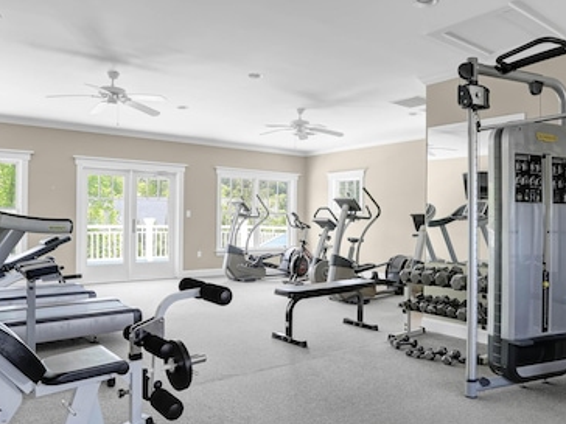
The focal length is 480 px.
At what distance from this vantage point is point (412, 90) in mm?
5470

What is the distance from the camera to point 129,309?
14.5 ft

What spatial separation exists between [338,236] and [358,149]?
123 inches

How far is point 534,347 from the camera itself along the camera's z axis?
3.07 meters

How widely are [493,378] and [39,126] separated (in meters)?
7.00

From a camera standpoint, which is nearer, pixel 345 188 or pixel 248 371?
pixel 248 371

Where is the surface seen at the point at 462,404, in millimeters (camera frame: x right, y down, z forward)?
(1088, 1165, 2873)

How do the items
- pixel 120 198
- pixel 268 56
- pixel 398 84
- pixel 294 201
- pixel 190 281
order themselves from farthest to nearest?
pixel 294 201
pixel 120 198
pixel 398 84
pixel 268 56
pixel 190 281

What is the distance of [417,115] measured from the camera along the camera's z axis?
668cm

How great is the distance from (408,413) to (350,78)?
3456 mm

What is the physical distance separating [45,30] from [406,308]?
3.83 metres

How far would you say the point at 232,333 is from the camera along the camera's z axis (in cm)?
462

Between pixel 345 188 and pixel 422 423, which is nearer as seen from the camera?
pixel 422 423

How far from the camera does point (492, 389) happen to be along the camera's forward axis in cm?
301

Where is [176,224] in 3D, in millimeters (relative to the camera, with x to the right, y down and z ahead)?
(-1891, 225, 8677)

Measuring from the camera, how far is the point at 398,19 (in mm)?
3557

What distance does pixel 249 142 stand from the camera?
30.1 feet

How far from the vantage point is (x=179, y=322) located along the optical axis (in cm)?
503

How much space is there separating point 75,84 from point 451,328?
474 centimetres

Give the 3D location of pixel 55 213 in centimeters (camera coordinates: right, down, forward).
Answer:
(-345, 3, 744)

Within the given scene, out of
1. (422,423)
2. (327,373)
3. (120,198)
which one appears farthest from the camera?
(120,198)

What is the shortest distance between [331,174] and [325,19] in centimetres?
611

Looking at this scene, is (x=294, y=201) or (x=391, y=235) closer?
(x=391, y=235)
